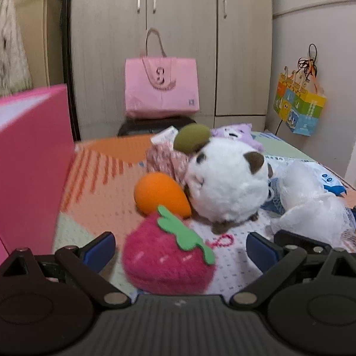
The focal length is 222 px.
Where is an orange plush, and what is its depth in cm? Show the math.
Pixel: (160, 192)
Edge pixels: (133, 193), (185, 196)
Size in pixels = sqrt((185 - 133)^2 + (196 - 193)^2) = 52 px
Actual size ≈ 4.6 cm
Depth = focal length * actual size / size in pixels = 222 * 4.6 / 52 = 19.6 cm
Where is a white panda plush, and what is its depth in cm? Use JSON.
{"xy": [228, 187], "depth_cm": 16.4}
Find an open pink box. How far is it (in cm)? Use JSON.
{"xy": [2, 178], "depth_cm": 9.1}
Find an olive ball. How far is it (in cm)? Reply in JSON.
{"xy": [191, 137], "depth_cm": 24.0}
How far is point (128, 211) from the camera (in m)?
0.210
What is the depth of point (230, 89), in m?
1.077
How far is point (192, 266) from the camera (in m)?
0.119
